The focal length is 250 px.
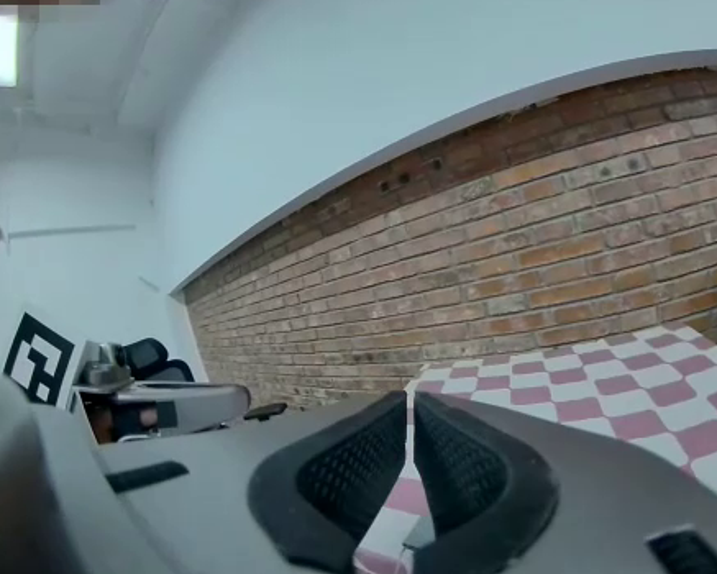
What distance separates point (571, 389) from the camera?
37.8 cm

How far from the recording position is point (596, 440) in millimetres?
44

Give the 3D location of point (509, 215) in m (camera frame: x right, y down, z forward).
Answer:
(0.408, -0.195, 0.577)

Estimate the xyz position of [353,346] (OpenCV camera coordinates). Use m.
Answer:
(-0.023, 0.241, 1.002)

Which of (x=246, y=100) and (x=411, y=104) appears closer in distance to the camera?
(x=411, y=104)

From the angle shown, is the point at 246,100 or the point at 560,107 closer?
the point at 560,107

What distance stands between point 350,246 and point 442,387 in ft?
1.900

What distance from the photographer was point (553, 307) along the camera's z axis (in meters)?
0.544

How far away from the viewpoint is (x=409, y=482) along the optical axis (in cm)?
34.4

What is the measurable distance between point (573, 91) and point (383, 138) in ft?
1.762

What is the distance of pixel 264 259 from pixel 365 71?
96.4 centimetres

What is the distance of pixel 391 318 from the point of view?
0.869 metres

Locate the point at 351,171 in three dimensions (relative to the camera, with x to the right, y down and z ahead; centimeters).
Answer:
(-3.0, -36.5, 74.4)

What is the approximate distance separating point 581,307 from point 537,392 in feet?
0.929

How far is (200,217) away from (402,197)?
1302mm

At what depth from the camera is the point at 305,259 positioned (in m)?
1.079

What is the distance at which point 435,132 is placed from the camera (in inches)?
22.43

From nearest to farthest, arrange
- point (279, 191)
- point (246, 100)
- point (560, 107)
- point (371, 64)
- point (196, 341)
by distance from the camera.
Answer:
1. point (560, 107)
2. point (371, 64)
3. point (279, 191)
4. point (246, 100)
5. point (196, 341)

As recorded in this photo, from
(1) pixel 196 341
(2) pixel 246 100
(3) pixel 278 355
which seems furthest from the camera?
(1) pixel 196 341

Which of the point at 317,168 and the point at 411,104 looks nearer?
the point at 411,104

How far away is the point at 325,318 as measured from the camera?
106.7 centimetres

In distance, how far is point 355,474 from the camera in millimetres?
73

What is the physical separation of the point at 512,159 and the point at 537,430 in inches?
28.27
